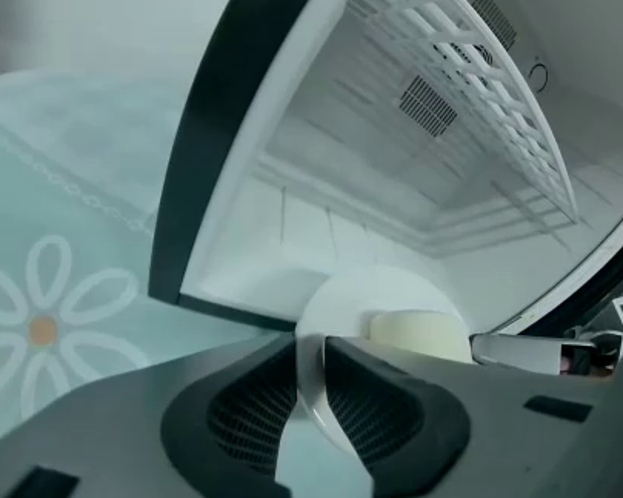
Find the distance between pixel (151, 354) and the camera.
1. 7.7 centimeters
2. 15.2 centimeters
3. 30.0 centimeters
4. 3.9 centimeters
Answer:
2
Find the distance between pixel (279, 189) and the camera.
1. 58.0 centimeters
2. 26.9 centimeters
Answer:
2
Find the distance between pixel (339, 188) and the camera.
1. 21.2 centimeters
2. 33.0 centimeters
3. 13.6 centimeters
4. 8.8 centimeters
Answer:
2
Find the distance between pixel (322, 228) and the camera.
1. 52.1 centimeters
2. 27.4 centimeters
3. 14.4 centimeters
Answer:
2
